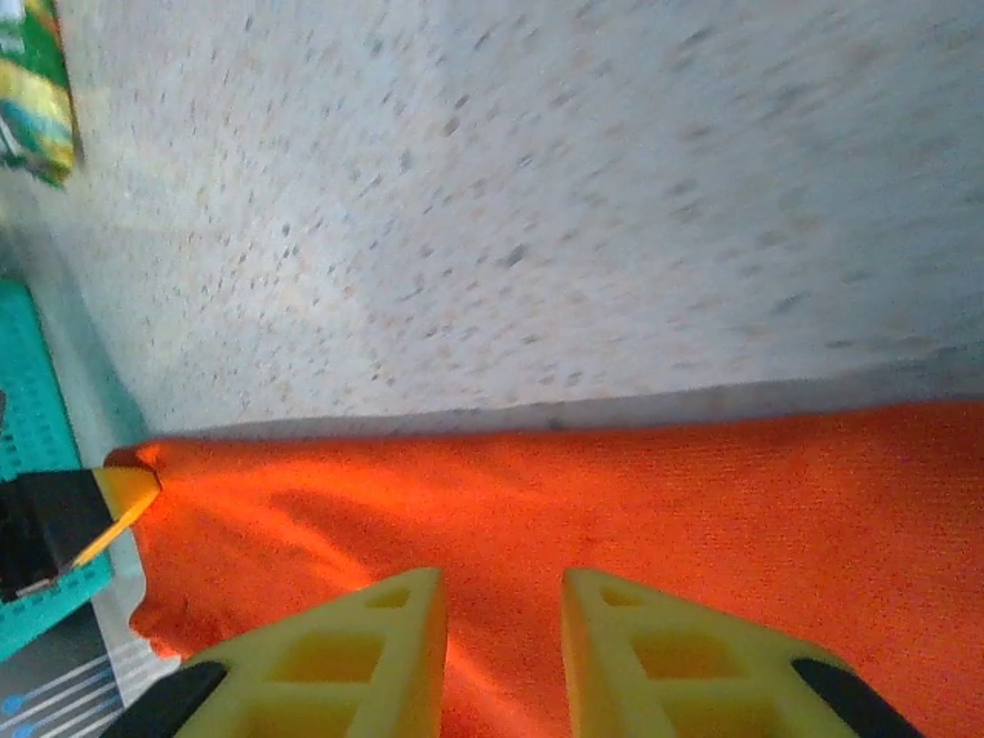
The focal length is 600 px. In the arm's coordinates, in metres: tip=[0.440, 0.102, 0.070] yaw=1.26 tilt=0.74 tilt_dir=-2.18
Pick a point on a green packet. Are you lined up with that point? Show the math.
Green packet: at (36, 100)
Spot straight below the gripper: (664, 481)
Error right in the image ≈ -0.365 m
Error up in the image ≈ 0.123 m
Image right, in the arm's axes = (cos(yaw), sin(yaw)) = (cos(1.26), sin(1.26)) = (0.306, 0.952)
Image up, in the arm's axes = (-sin(yaw), cos(yaw)) = (-0.952, 0.306)
Move = error right × image right + error up × image up = -0.365 × (0.306, 0.952) + 0.123 × (-0.952, 0.306) = (-0.229, -0.310) m
Target = tip + move = (0.440, 0.102) + (-0.229, -0.310) = (0.211, -0.208) m
Length of the move = √((-0.229)² + (-0.310)²) = 0.385 m
Lined up (within 0.02 m)? 0.385 ≥ 0.02, so no
